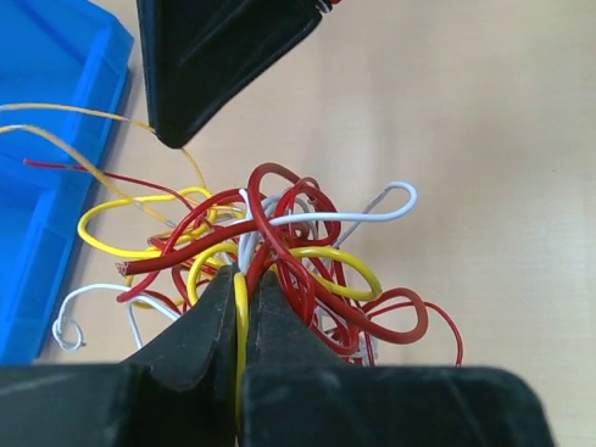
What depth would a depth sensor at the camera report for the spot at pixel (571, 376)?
It's about 0.273 m away.
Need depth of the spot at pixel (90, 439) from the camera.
0.031 m, roughly.
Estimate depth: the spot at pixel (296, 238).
About 0.149 m.
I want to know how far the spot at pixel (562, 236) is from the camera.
Maybe 0.299 m.
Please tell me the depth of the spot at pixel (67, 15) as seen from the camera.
Roughly 0.395 m from the viewpoint.
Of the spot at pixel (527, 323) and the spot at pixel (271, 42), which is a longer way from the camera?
The spot at pixel (527, 323), I'd say.
